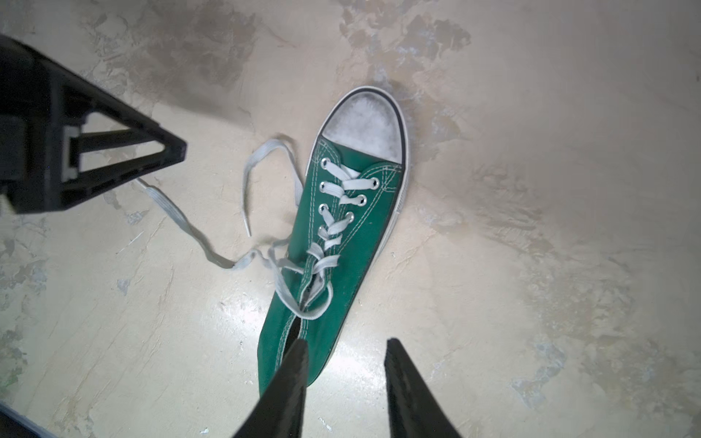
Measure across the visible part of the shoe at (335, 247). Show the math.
Real size ≈ 7.3 cm
Edges: (293, 229), (372, 263)
Size in pixels = √((372 − 293)² + (263 − 229)²) = 86 px
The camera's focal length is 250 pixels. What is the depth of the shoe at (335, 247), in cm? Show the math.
Distance from the camera = focal length × real size ÷ size in pixels = 250 × 7.3 ÷ 86 = 21.2 cm
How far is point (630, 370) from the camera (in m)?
0.213
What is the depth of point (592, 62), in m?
0.223
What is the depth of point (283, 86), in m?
0.254
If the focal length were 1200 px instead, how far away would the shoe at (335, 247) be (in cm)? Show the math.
Distance from the camera = focal length × real size ÷ size in pixels = 1200 × 7.3 ÷ 86 = 101.9 cm
